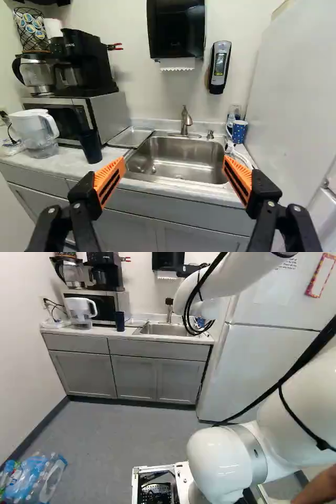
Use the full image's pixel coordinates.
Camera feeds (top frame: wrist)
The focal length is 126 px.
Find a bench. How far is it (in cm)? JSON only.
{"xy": [60, 162], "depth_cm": 68.2}
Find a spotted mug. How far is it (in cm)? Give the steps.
Position in the image: (239, 132)
Edges: (237, 120), (237, 143)
Size in the image = 143 - 120 = 23 px
True size ≈ 15.3 cm
Depth = focal length · true size / size in the image = 126 · 15.3 / 23 = 83.8 cm
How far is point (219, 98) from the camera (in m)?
0.92
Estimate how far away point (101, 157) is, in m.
0.69
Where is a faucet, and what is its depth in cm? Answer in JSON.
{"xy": [186, 122], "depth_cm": 89.9}
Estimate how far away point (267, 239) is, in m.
0.08
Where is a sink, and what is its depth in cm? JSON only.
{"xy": [176, 157], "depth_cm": 97.7}
